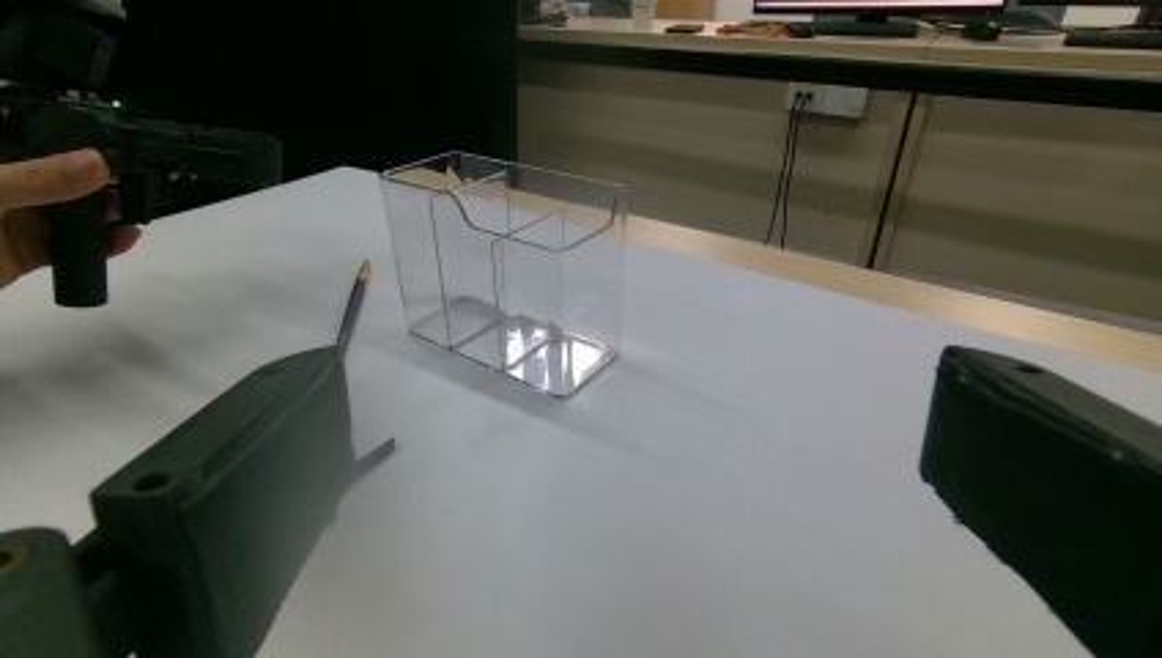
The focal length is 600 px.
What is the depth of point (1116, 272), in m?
1.238
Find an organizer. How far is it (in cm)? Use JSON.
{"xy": [502, 239], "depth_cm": 28.5}
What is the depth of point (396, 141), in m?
1.188
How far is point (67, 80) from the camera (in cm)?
29.1
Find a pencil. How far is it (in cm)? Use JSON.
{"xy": [365, 267], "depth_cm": 44.5}
